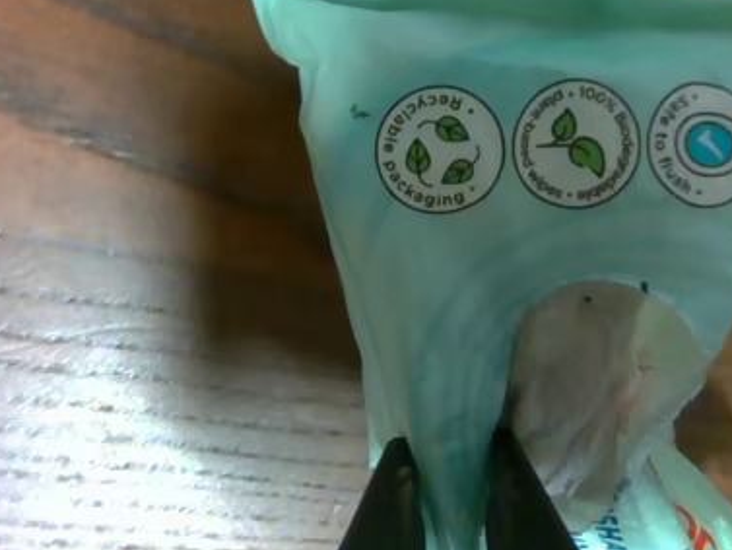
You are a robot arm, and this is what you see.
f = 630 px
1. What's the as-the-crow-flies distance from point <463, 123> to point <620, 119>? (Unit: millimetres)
24 millimetres
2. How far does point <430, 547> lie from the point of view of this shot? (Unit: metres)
0.087 metres
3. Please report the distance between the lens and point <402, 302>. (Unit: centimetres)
9.4 centimetres
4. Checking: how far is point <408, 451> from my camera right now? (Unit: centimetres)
8.9 centimetres
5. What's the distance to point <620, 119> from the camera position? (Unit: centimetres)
9.0 centimetres
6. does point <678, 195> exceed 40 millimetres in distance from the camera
yes
